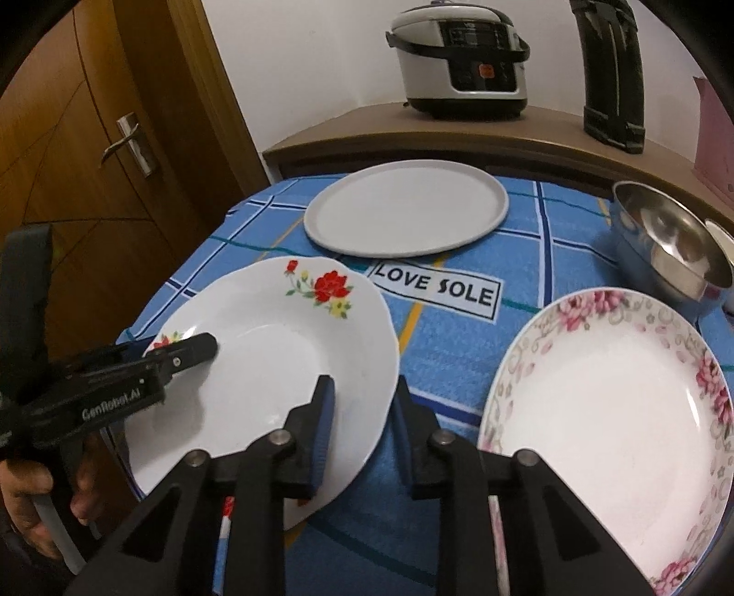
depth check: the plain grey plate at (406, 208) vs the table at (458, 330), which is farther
The plain grey plate

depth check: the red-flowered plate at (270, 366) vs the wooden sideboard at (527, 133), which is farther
The wooden sideboard

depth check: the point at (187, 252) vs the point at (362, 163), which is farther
The point at (187, 252)

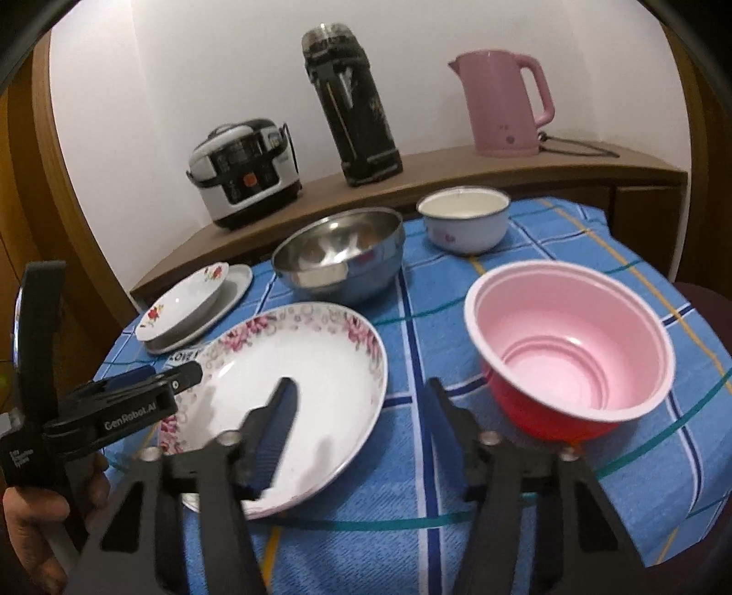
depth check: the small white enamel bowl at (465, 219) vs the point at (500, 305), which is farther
The small white enamel bowl at (465, 219)

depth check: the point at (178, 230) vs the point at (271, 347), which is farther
The point at (178, 230)

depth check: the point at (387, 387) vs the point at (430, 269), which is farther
The point at (430, 269)

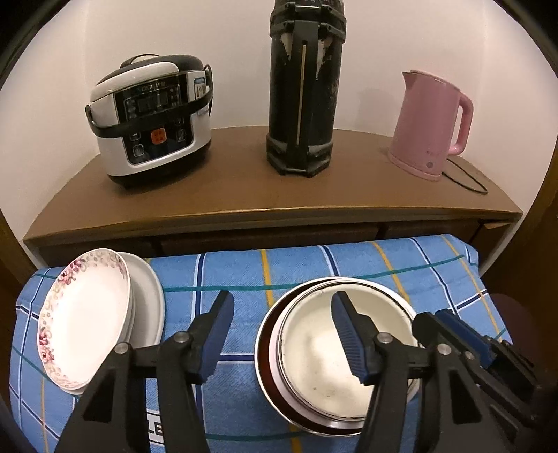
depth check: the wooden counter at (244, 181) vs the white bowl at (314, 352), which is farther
The wooden counter

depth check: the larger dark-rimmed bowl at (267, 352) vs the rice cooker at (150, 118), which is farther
The rice cooker

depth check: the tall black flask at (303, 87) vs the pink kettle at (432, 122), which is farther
The pink kettle

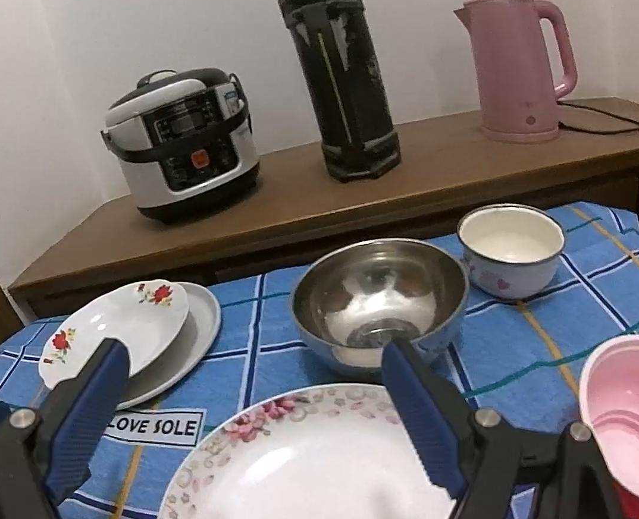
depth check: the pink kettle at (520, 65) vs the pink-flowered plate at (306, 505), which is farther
The pink kettle

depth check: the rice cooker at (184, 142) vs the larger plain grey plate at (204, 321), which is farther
The rice cooker

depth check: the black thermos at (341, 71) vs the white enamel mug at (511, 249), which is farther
The black thermos

